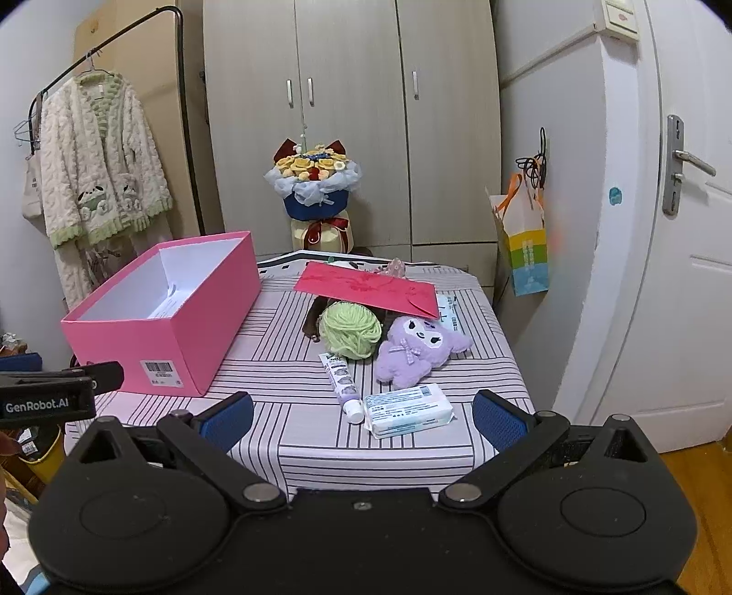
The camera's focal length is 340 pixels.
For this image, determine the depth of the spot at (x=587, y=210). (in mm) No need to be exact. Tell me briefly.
The spot at (x=587, y=210) sits 576mm from the camera.

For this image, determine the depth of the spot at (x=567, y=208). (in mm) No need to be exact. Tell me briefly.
The spot at (x=567, y=208) sits 662mm from the camera.

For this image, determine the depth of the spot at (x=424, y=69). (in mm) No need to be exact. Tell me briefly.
The spot at (x=424, y=69) sits 909mm from the camera.

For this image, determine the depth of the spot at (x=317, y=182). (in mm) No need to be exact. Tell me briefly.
The spot at (x=317, y=182) sits 865mm from the camera.

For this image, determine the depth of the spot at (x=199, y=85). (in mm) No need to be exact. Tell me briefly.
The spot at (x=199, y=85) sits 1087mm from the camera.

